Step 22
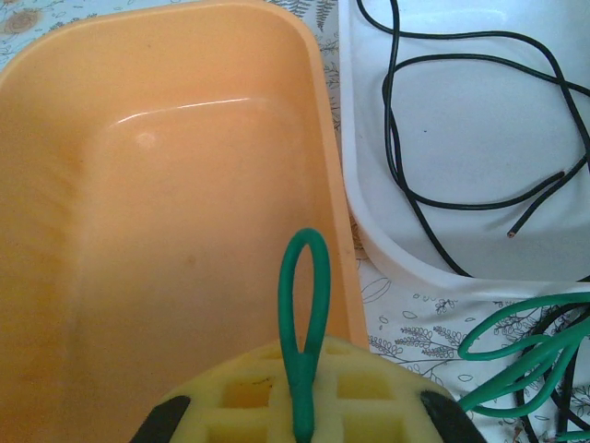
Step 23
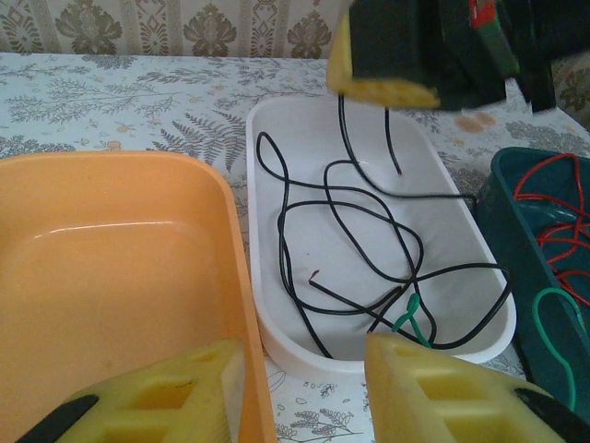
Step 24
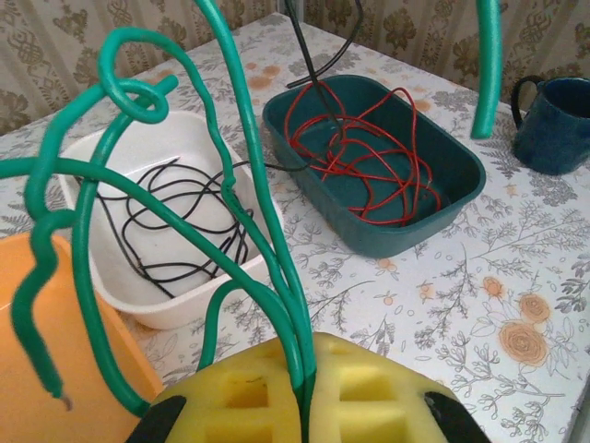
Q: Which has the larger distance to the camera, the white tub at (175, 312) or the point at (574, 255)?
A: point at (574, 255)
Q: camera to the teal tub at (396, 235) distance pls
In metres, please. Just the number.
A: 0.312
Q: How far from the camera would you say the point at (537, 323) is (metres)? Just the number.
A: 0.326
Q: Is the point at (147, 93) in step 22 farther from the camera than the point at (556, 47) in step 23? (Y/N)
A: Y.
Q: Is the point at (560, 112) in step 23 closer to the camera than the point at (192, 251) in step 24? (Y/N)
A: N.
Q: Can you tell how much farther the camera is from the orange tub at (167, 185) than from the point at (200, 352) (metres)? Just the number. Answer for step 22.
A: 0.039
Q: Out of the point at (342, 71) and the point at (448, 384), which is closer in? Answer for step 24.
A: point at (448, 384)
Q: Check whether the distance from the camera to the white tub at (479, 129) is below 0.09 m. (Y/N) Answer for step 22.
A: N.
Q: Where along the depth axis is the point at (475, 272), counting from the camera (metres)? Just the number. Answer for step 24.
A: 0.359
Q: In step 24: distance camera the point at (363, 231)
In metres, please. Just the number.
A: 0.315
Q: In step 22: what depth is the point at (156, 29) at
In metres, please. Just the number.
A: 0.193
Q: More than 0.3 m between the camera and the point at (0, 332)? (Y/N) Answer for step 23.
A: N.
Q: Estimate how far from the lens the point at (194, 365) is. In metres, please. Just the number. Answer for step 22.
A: 0.176
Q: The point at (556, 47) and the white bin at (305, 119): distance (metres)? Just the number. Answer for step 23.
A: 0.228
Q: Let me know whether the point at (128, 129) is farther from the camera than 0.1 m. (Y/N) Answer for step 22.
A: Y.
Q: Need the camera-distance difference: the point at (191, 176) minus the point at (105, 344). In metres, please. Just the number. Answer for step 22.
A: 0.035
